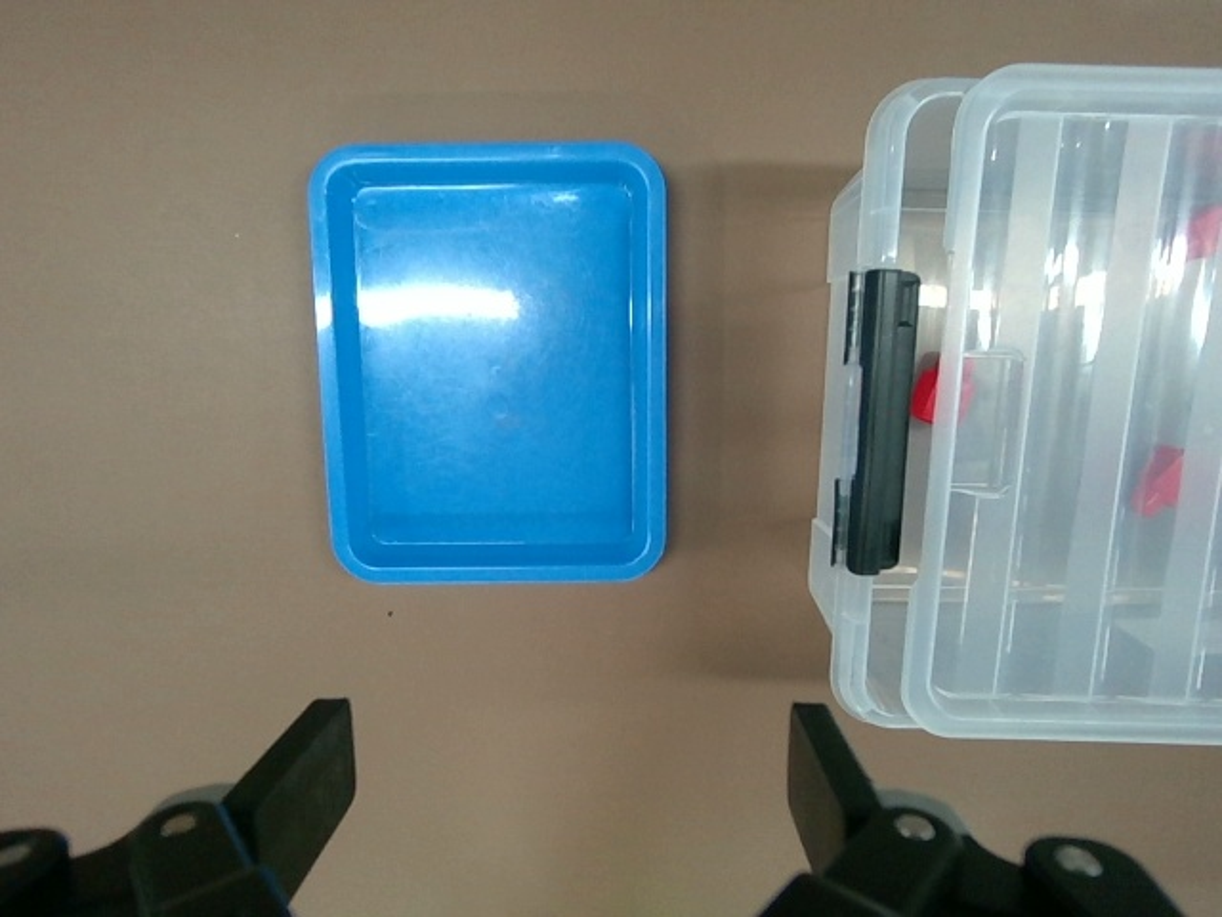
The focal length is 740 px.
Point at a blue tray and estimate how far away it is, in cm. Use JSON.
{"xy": [489, 277], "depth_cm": 57.7}
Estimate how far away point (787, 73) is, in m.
0.558
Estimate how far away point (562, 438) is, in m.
0.599
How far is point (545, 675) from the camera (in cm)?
63.1
